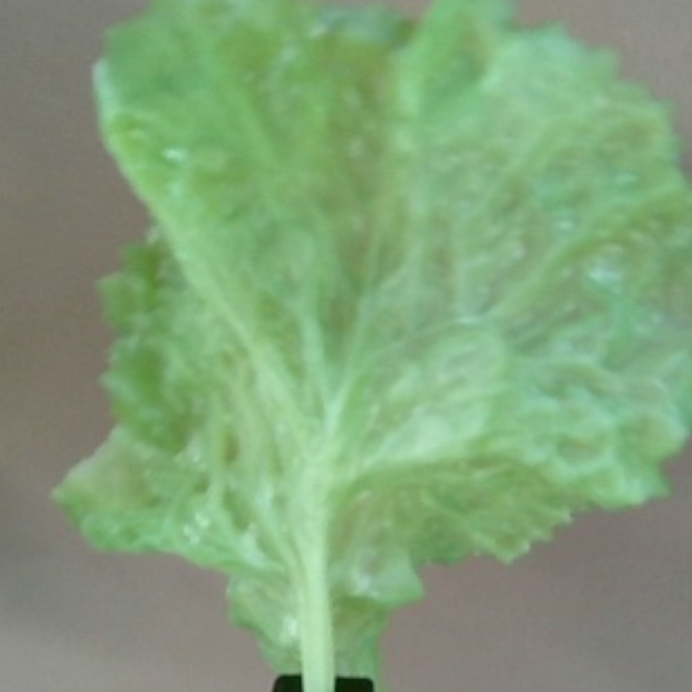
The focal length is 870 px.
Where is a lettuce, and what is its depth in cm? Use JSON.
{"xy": [427, 313], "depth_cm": 13.6}
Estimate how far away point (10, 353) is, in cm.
25.1
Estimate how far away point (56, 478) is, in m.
0.27
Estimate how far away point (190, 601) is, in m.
0.29
